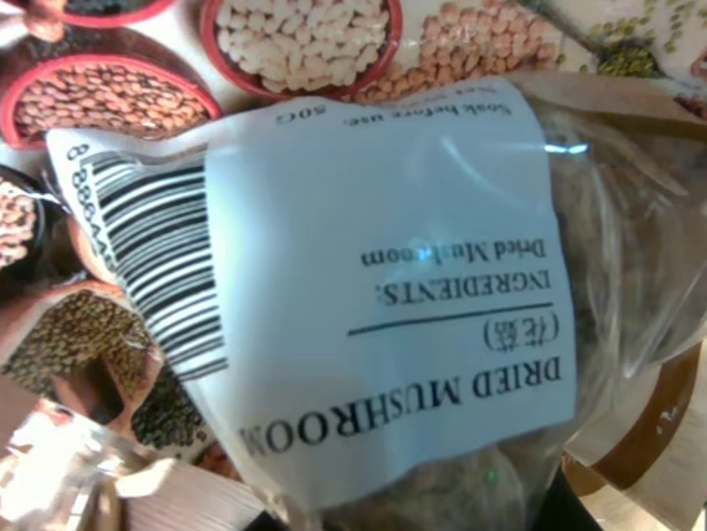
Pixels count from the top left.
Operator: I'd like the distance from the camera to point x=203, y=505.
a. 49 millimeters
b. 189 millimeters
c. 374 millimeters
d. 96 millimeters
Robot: c
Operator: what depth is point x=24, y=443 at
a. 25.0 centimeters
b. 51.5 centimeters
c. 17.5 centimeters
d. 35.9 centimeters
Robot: d
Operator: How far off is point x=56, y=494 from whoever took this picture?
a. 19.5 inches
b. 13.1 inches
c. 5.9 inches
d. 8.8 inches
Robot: b
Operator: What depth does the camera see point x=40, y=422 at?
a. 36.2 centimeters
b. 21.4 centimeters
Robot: a
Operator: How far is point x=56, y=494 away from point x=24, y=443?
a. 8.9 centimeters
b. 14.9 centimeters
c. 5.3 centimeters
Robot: c
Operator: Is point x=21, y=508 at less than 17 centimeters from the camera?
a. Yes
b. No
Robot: b
